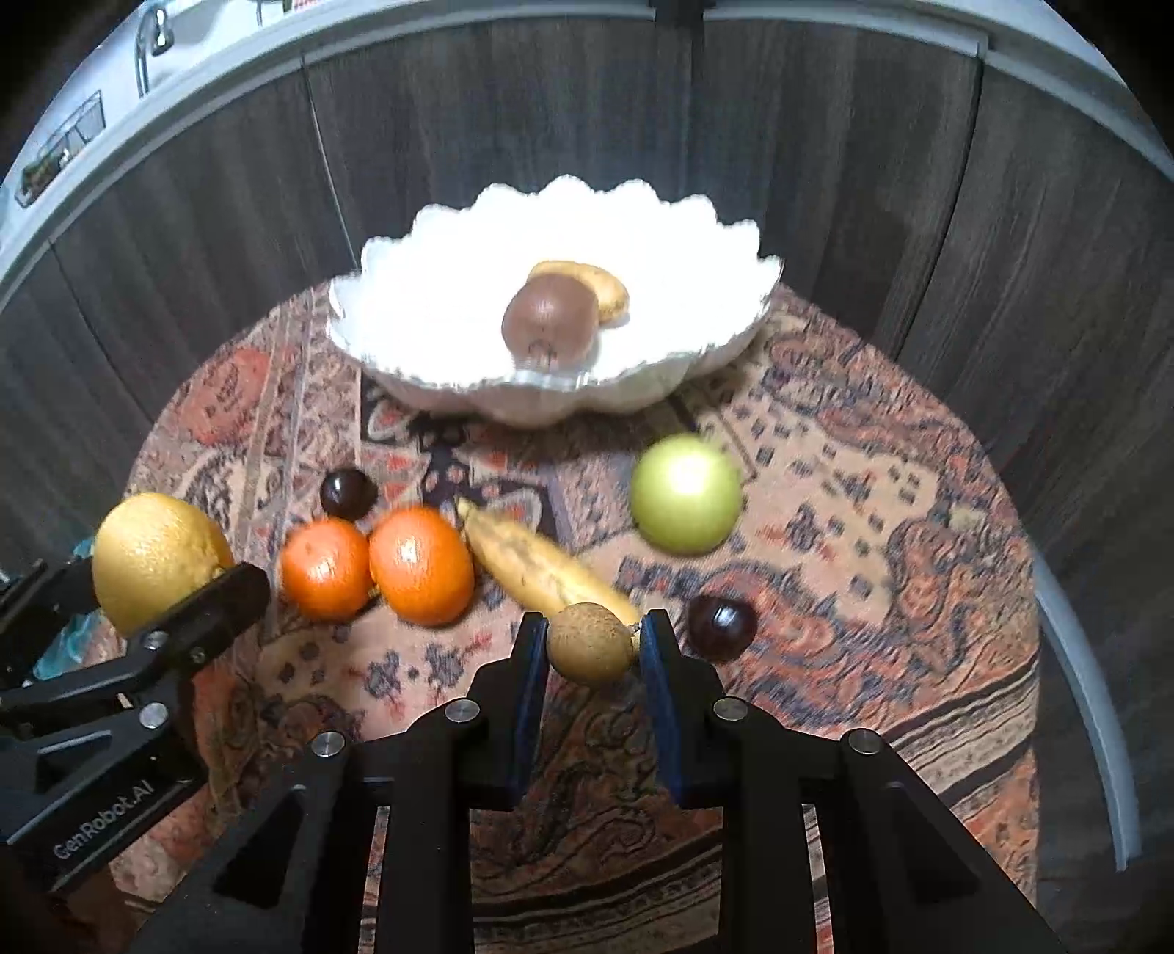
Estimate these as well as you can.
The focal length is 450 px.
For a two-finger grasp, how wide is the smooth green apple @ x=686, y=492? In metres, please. 0.046
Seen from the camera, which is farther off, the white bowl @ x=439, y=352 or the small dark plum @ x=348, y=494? white bowl
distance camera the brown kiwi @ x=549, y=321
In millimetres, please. 225
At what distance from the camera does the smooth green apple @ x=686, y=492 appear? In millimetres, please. 171
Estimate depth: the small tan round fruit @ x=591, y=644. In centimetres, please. 10.9
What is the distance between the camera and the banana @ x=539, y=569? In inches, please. 6.4
